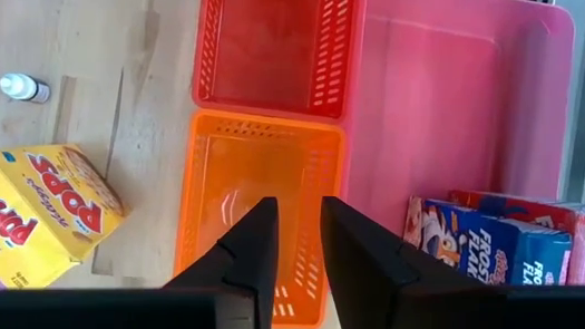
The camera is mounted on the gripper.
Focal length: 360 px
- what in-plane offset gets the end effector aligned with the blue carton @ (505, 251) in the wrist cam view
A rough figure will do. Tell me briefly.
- 14 centimetres right and 8 centimetres down in the gripper's frame.
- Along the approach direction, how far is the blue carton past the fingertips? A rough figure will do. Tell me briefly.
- 10 centimetres ahead.
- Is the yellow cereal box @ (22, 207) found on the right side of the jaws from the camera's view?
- No
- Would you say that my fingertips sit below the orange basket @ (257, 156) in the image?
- Yes.
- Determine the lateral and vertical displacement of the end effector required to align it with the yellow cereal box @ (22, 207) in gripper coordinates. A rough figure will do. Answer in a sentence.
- The in-plane displacement from the gripper axis to the yellow cereal box @ (22, 207) amounts to 13 centimetres left and 3 centimetres down.
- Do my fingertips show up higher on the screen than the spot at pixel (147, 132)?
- No.
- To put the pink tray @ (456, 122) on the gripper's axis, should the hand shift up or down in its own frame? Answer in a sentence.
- In gripper coordinates, the vertical direction toward the pink tray @ (456, 122) is down.
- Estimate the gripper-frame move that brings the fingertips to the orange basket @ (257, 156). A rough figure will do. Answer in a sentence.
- In the end effector's frame, the offset from the fingertips to the orange basket @ (257, 156) is 2 centimetres left, 6 centimetres down and 20 centimetres forward.
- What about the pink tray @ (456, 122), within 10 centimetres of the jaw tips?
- No
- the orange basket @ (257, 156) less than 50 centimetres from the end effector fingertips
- Yes
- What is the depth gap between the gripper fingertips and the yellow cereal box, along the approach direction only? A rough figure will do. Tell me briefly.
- 6 centimetres more.
